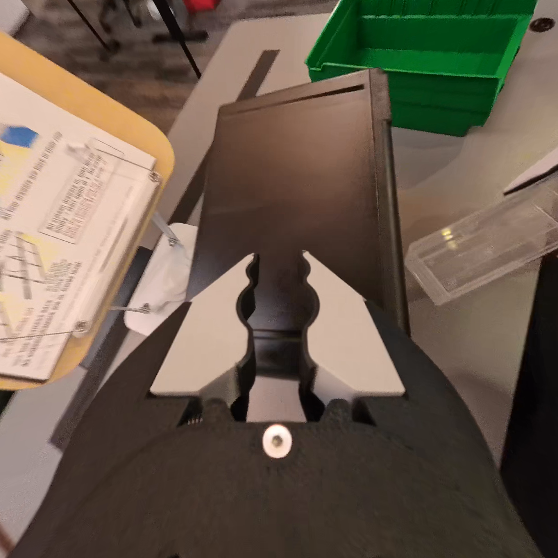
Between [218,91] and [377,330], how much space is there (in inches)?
28.52

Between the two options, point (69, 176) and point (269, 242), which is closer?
point (269, 242)

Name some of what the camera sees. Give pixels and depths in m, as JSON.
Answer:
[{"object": "held drawer", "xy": [483, 250], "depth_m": 0.208}, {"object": "printed sheet", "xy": [75, 211], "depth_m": 0.264}, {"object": "green bin", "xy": [423, 60], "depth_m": 0.454}]

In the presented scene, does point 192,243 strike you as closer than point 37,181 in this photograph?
No

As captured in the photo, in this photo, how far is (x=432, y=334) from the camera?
32.2 centimetres

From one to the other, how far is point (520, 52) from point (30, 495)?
1.137 meters

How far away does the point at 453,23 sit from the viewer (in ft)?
1.343

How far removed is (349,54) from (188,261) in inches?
21.65

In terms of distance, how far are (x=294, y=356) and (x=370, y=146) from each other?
0.168 m

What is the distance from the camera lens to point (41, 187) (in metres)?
0.253

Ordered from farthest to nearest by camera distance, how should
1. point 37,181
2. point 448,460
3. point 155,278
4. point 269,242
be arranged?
point 155,278 → point 37,181 → point 269,242 → point 448,460

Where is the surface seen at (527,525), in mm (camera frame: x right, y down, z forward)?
(268, 265, 252)

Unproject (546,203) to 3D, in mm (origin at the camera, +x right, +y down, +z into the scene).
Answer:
(245, -69, 214)

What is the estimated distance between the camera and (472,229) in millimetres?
215

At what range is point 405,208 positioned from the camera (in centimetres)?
38.2

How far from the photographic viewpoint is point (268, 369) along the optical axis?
0.506ft

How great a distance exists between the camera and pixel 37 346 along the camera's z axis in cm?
24.2

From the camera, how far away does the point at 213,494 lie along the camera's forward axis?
0.042 metres
